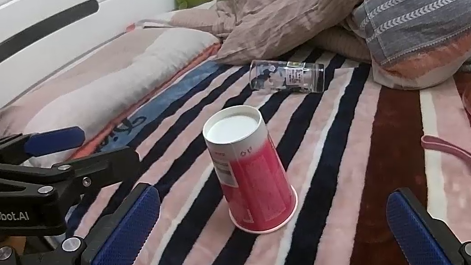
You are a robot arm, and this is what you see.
The cup located at 259,193 — how wide is it in reality in metres? 0.062m.
What's the depth to the cup located at 259,193 in metres? 0.260m.
How far does the pillow located at 419,26 sit from the cup located at 259,193 in metres? 0.391m.
